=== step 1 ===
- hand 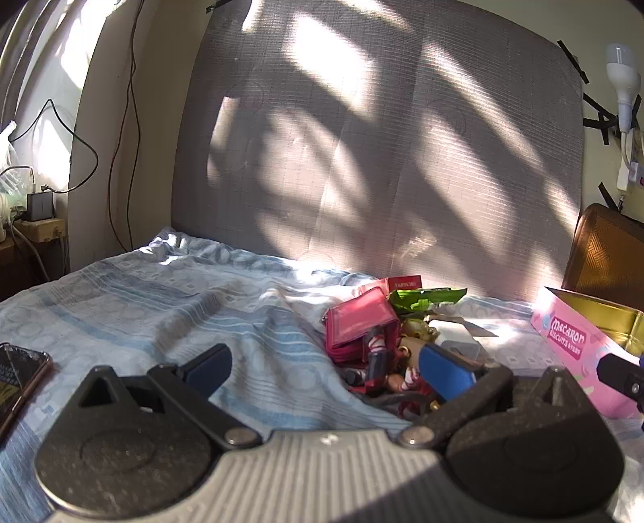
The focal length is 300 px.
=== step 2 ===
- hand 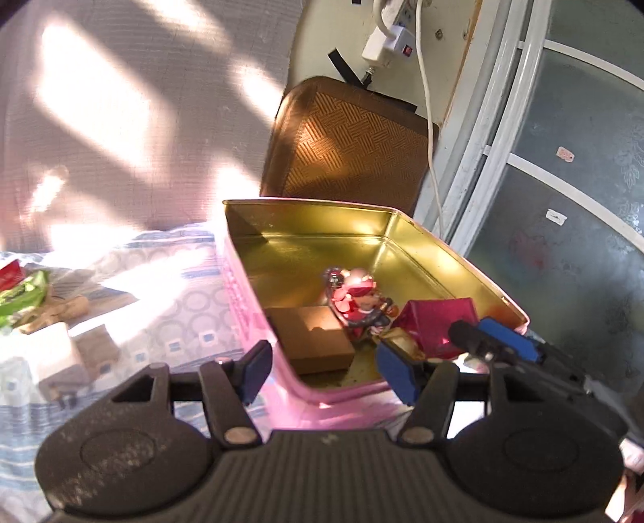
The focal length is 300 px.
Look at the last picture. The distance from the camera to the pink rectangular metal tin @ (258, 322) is 206mm.
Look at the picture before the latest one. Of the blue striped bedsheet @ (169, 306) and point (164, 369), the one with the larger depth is the blue striped bedsheet @ (169, 306).
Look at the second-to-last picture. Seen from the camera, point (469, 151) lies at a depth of 431mm.
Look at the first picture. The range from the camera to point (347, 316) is 313mm.
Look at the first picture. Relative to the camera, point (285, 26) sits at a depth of 403mm.
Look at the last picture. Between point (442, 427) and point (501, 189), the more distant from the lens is point (501, 189).
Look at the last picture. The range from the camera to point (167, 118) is 280mm.
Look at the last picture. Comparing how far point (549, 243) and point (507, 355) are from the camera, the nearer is point (507, 355).
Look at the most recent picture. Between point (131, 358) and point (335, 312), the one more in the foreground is point (131, 358).
